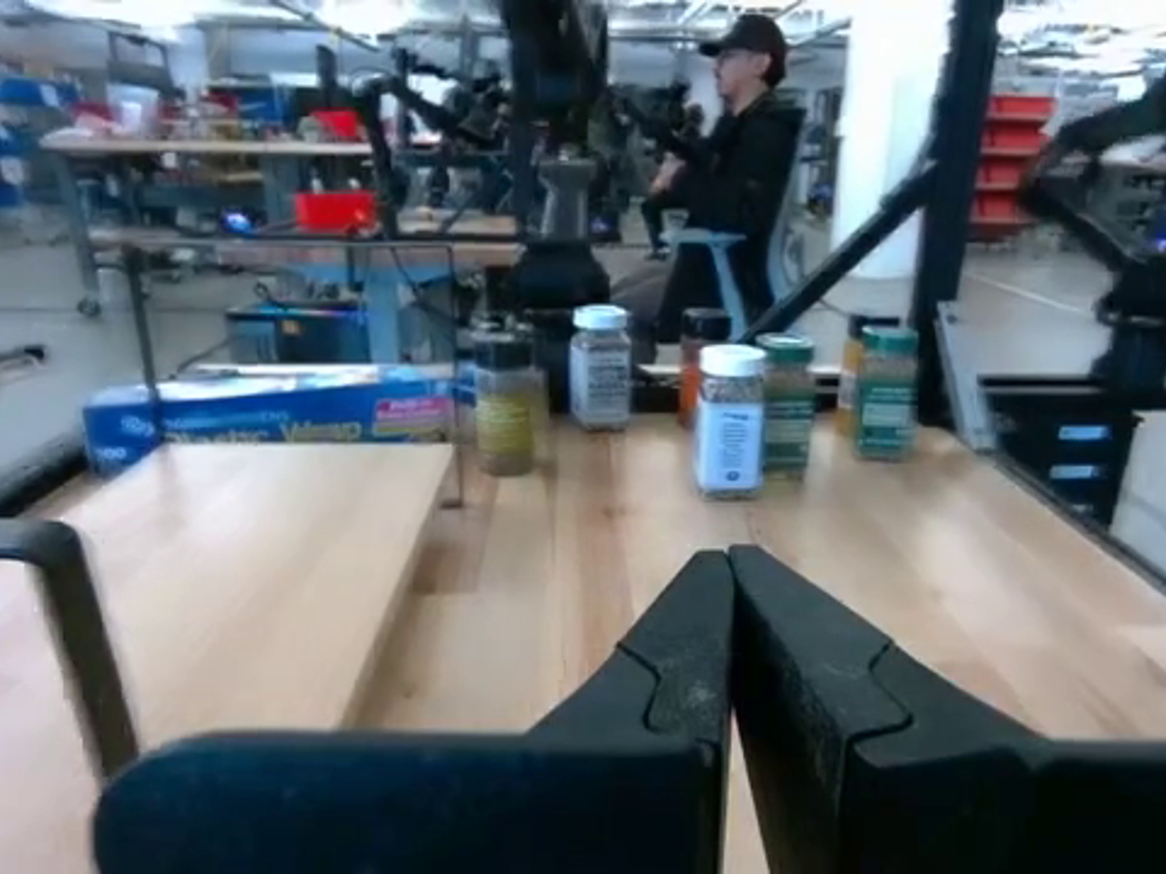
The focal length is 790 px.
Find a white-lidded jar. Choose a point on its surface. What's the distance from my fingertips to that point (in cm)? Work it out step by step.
Where the fingertips would meet: pixel (725, 581), depth ≈ 11.0 cm
White-lidded jar: pixel (601, 341), depth ≈ 68.0 cm
Ahead = object depth - fingertip depth = 68.0 - 11.0 = 57.0 cm
Right of the fingertips ≈ -5.4 cm
Down from the fingertips ≈ -10.7 cm
Distance = √(ahead² + right² + down²) = √(57.0² + (-5.4)² + (-10.7)²) = 58.2 cm
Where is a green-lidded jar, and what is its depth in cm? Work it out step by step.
Pixel: (788, 350)
Edge pixels: (784, 333), (792, 476)
Span in pixels = √((792 - 784)² + (476 - 333)²) = 143 px
Physical span ≈ 11.2 cm
Depth = focal length × physical span / span in pixels = 790 × 11.2 / 143 = 61.9 cm
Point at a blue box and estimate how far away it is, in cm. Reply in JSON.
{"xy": [380, 401], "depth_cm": 64.5}
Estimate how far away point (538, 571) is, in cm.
47.7
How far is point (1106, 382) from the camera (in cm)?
83.3
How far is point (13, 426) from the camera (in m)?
2.590
